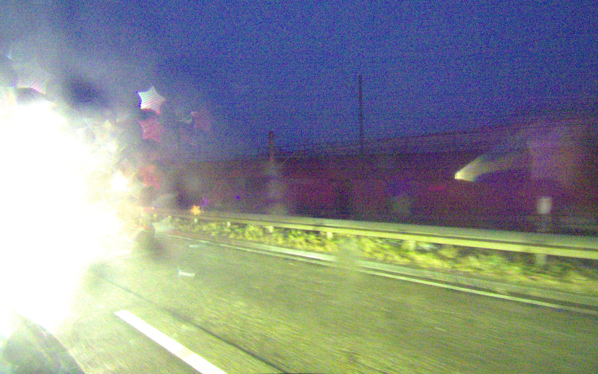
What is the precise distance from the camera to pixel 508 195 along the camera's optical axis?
20147 mm

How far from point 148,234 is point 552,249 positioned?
425 inches

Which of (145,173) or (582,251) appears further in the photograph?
(145,173)

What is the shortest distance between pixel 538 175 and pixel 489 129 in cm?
711

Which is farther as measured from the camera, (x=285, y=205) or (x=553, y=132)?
(x=285, y=205)

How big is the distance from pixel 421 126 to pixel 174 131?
3457cm

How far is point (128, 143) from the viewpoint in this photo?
17498 mm

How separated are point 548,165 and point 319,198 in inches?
799

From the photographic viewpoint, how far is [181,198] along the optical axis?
52.8 m

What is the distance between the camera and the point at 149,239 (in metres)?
9.44

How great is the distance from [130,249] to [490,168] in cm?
1924

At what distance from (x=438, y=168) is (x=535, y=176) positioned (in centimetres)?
416

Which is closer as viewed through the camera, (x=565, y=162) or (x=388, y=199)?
(x=565, y=162)

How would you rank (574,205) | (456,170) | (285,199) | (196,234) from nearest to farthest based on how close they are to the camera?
(196,234) < (456,170) < (574,205) < (285,199)

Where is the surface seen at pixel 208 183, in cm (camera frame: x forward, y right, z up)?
(4660, -1290, 32)

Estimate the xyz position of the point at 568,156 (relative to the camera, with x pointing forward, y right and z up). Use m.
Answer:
(12.45, 10.97, 1.15)

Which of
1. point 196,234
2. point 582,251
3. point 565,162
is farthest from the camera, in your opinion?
point 565,162

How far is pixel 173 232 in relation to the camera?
1054 centimetres

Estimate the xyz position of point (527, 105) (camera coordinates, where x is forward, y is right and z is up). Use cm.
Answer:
(1910, 1435, 481)

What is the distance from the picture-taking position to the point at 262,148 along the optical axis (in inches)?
987

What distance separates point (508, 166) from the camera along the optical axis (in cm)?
1380

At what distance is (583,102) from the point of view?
17.4 m

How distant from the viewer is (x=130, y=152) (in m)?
17.5
